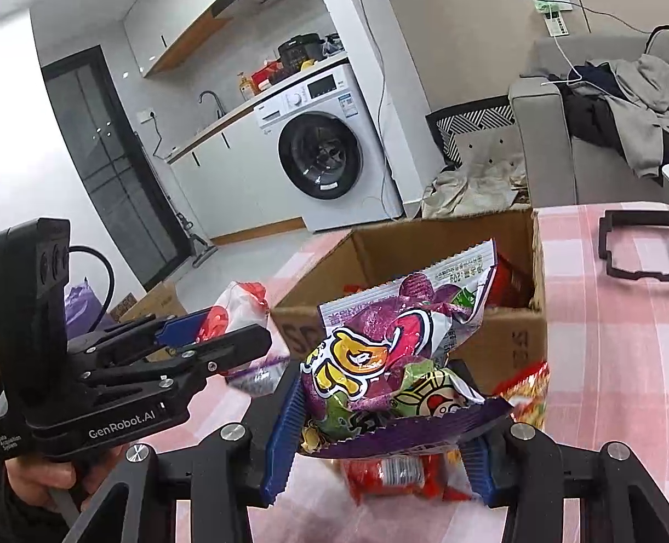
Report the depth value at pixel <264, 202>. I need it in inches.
Around 95.9 in.

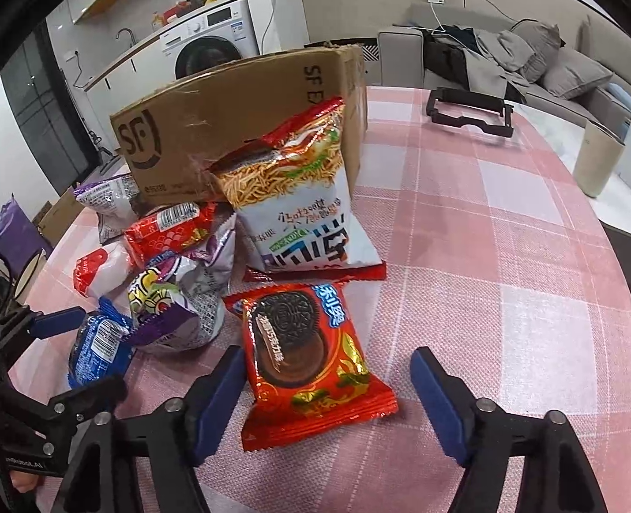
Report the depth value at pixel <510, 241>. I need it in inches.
Around 6.9 in.

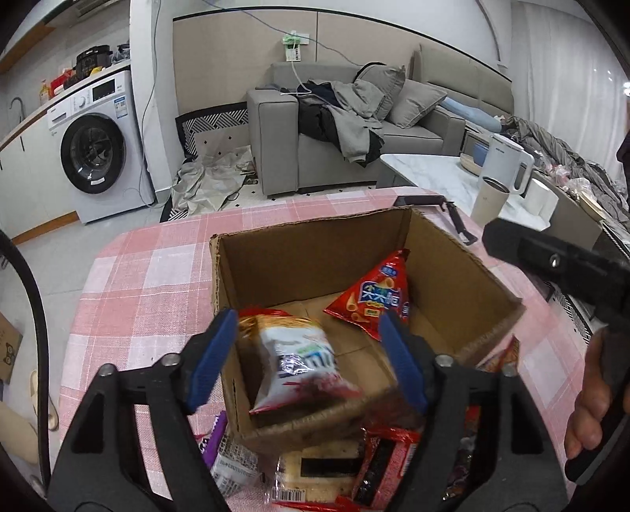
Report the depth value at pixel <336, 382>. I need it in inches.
Around 6.9 in.

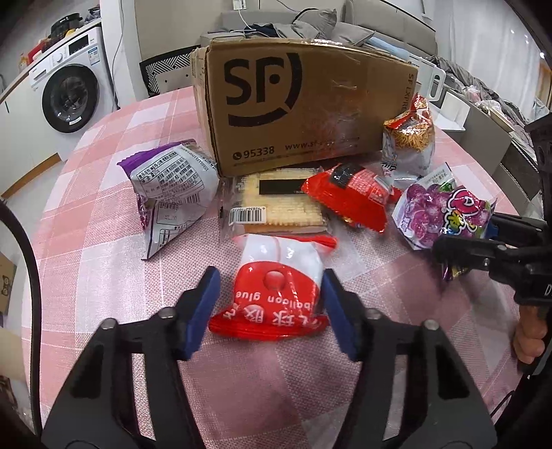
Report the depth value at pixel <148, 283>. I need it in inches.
Around 5.9 in.

